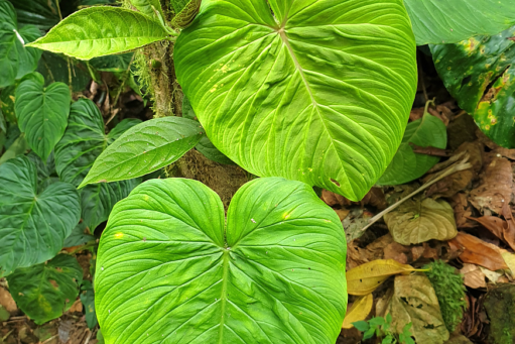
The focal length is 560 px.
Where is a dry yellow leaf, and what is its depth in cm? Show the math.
Pixel: (373, 275)
Endpoints: (347, 284), (410, 265)
Span in pixels = √((410 − 347)² + (284 − 265)²) = 66 px
True span ≈ 9.8 cm
Depth = focal length × true span / span in pixels = 560 × 9.8 / 66 = 83.2 cm
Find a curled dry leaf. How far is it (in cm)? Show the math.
Pixel: (421, 221)
Endpoints: (387, 225), (454, 218)
Span in pixels = √((454 − 387)² + (225 − 218)²) = 67 px
True span ≈ 10.1 cm
Depth = focal length × true span / span in pixels = 560 × 10.1 / 67 = 84.4 cm
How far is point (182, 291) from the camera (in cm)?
48.3
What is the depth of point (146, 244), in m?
0.477
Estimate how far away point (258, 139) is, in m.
0.502
